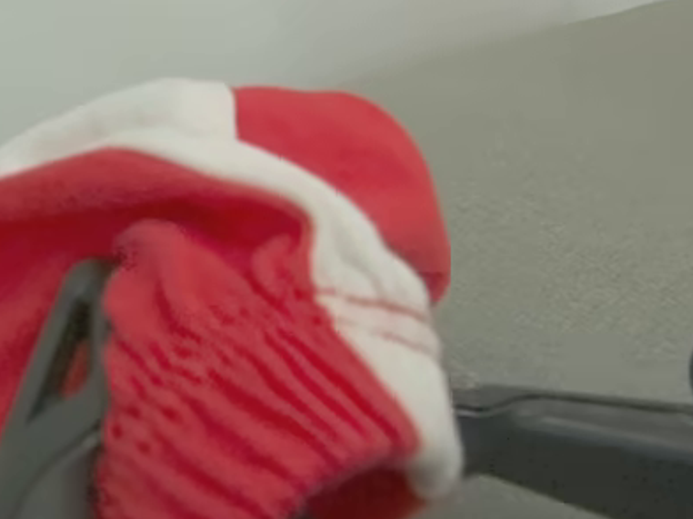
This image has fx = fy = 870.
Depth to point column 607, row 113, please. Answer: 77.5 centimetres
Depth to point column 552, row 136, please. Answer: 72.2 centimetres
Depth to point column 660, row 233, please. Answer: 60.6 centimetres
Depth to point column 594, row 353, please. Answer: 50.7 centimetres
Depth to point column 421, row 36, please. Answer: 109.5 centimetres
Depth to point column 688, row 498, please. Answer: 15.0 centimetres
